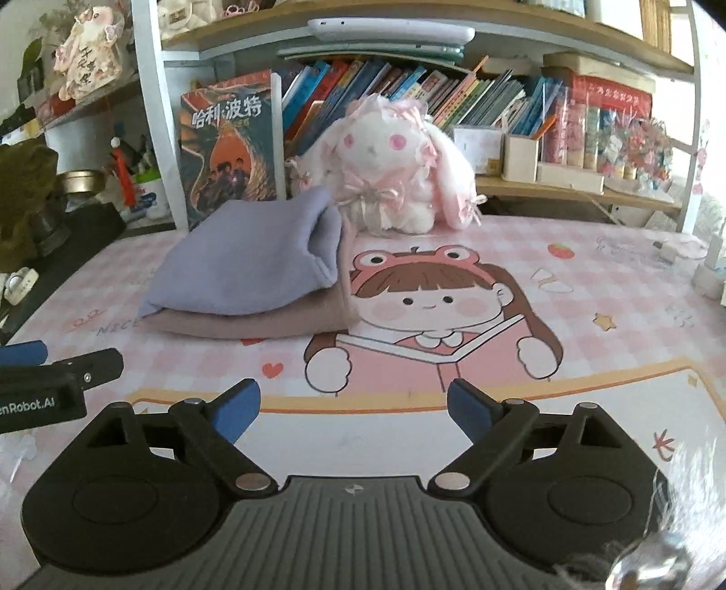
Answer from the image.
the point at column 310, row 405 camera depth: 21.8 cm.
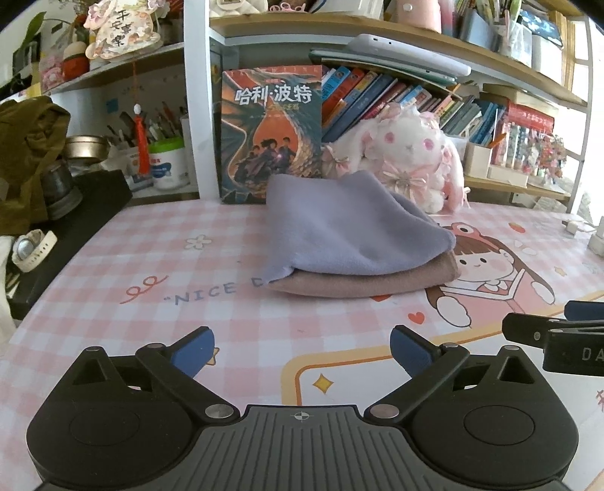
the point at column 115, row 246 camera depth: 35.1 cm.
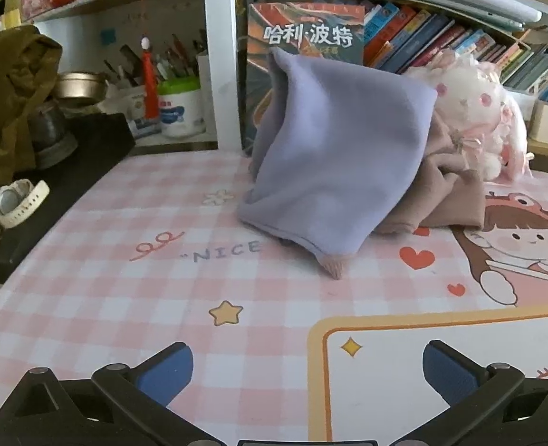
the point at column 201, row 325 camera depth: 25.0 cm.
